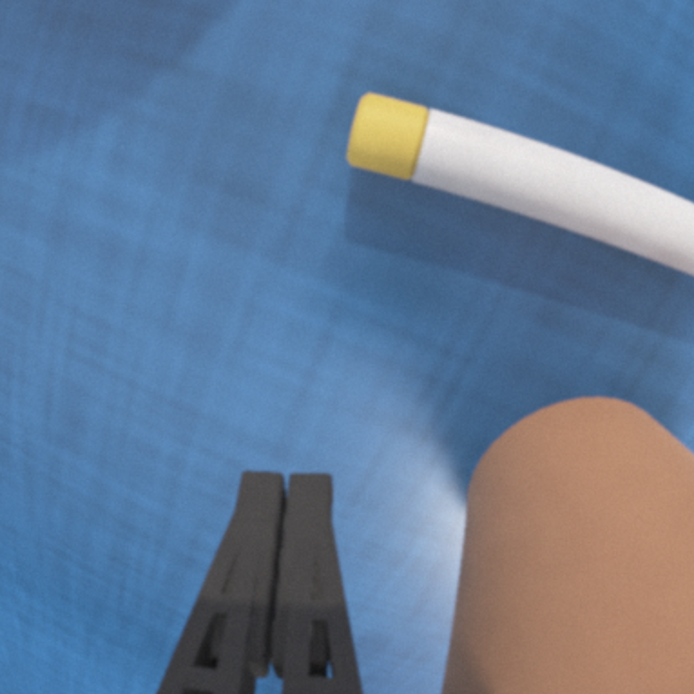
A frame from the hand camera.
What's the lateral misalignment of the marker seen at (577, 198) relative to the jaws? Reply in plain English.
The lateral offset of the marker seen at (577, 198) from the gripper fingertips is 5.6 cm to the right.
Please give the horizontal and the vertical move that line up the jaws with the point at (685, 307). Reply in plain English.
The in-plane displacement between the gripper axis and the point at (685, 307) amounts to 9.7 cm to the right and 1.9 cm up.
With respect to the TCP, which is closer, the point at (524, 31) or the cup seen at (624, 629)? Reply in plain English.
Weighing the point at (524, 31) against the cup seen at (624, 629), the one closer to the hand is the cup seen at (624, 629).
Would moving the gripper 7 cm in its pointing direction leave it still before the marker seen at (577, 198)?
no
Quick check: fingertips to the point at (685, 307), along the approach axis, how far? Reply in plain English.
Depth-wise, along the approach, the point at (685, 307) lies in front of the fingers by 3.5 cm.
